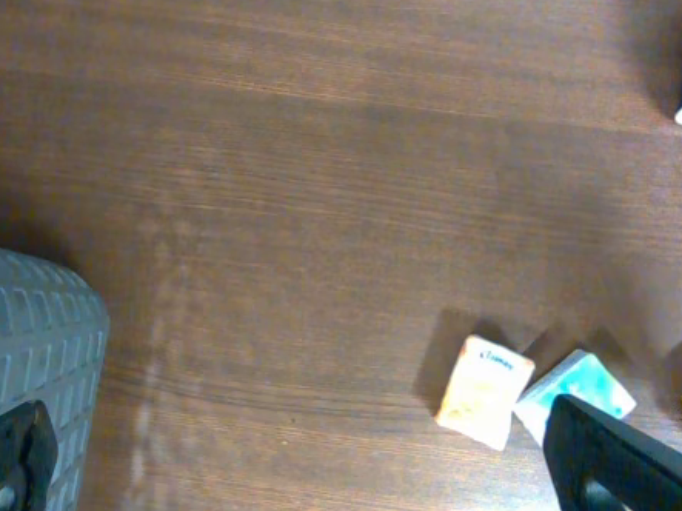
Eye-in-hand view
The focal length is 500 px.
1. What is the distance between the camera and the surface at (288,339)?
I'd estimate 16.7 in.
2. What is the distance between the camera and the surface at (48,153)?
I'd estimate 16.7 in.
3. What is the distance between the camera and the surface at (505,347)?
I'd estimate 17.0 in.
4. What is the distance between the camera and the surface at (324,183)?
I'd estimate 17.1 in.
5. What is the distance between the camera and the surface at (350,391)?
I'd estimate 16.7 in.
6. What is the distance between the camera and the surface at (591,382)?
I'd estimate 15.8 in.
